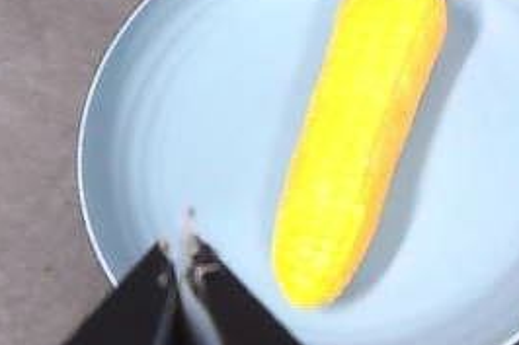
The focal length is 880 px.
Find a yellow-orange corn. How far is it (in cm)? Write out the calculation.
Position in the image: (389, 32)
Edge pixels: (304, 122), (399, 154)
Span in the image = sqrt((399 - 304)^2 + (154 - 122)^2) = 100 px
Real span: about 3.6 cm
Distance = focal length * real span / span in the image = 880 * 3.6 / 100 = 31.7 cm
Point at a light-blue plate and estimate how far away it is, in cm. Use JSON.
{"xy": [502, 201], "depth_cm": 31.6}
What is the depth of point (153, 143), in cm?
36.5
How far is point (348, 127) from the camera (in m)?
0.309
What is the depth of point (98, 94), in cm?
36.5
